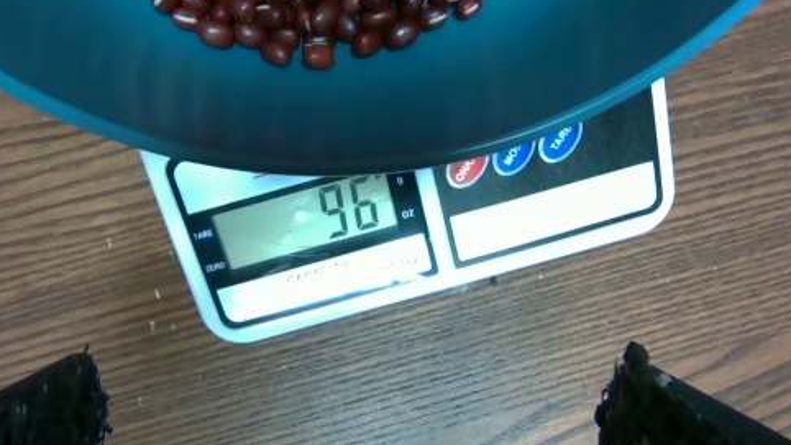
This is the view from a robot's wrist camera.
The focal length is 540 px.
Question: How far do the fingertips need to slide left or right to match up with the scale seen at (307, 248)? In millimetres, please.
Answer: Maybe 17 millimetres to the left.

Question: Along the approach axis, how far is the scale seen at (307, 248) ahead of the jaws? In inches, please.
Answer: 2.6 inches along the approach axis.

